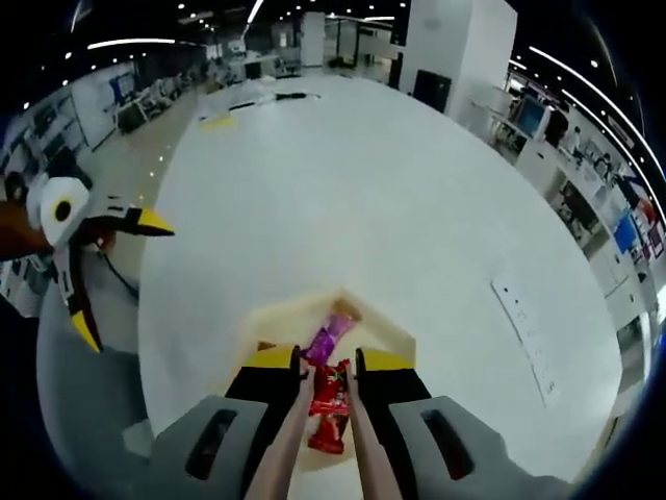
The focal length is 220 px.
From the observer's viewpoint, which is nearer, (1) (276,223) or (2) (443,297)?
(2) (443,297)

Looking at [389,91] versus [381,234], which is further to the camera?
[389,91]

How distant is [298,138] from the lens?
55.3 cm

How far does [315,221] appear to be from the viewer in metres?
0.37

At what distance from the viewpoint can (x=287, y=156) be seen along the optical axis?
48.9cm

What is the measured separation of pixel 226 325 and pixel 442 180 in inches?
21.20

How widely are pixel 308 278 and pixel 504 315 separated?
0.33 meters

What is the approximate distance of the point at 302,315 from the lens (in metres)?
0.26

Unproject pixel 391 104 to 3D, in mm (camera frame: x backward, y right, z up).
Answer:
(-838, 290, 688)

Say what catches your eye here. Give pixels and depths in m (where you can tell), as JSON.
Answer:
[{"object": "white strip", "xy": [527, 333]}, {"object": "red packet", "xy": [328, 401], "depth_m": 0.194}]

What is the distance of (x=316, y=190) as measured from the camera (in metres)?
0.42

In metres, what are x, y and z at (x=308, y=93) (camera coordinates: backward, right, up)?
(-0.890, -0.106, 0.788)

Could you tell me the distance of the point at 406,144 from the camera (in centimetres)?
57.1

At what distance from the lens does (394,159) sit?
50.7 centimetres

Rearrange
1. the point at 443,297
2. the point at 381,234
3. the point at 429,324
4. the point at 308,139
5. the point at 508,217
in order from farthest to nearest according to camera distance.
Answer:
the point at 308,139 → the point at 508,217 → the point at 381,234 → the point at 443,297 → the point at 429,324

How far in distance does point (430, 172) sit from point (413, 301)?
360 mm

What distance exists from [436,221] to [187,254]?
0.45 metres

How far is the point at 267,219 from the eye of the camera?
36.6 cm
